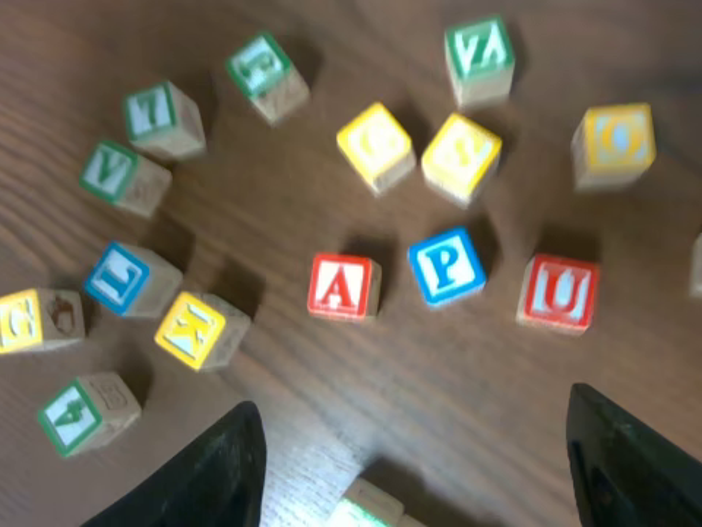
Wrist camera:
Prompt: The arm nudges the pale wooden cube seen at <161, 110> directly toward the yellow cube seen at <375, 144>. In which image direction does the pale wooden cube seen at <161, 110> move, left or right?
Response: Right

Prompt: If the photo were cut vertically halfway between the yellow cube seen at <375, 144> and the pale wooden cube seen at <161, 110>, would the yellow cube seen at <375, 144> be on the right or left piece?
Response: Right

